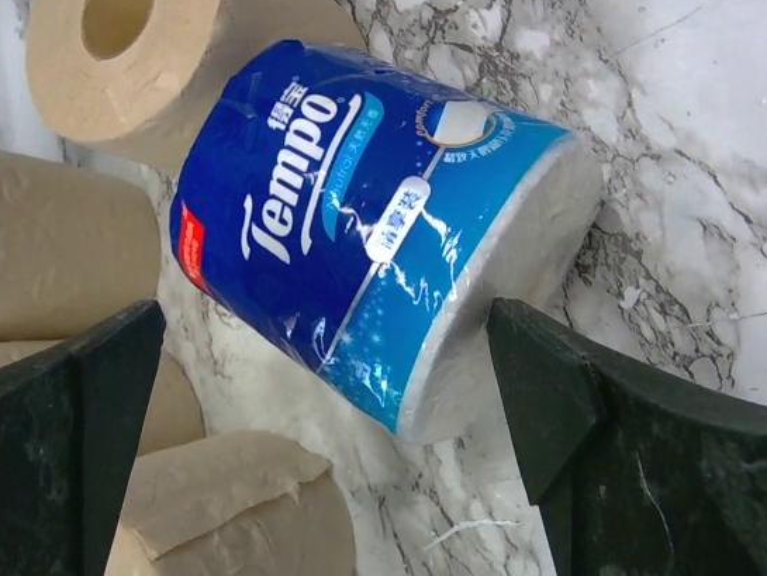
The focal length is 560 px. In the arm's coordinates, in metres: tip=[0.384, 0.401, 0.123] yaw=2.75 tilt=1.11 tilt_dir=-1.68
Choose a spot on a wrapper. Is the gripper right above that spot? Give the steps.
Wrapper: pixel (363, 254)
Where the gripper would land: (330, 308)
Error right in the image: about 0.012 m
Error up in the image: about 0.015 m
Image right, in the arm's axes = (cos(yaw), sin(yaw)) = (cos(2.75), sin(2.75)) = (-0.924, 0.382)
Image up, in the arm's axes = (-sin(yaw), cos(yaw)) = (-0.382, -0.924)
Move = error right * image right + error up * image up = 0.012 * (-0.924, 0.382) + 0.015 * (-0.382, -0.924) = (-0.017, -0.009) m
Goal = tip + move = (0.384, 0.401) + (-0.017, -0.009) = (0.367, 0.392) m
Length of the move = sqrt((-0.017)^2 + (-0.009)^2) = 0.019 m
Lined up (within 0.02 m)? 0.019 < 0.02, so yes
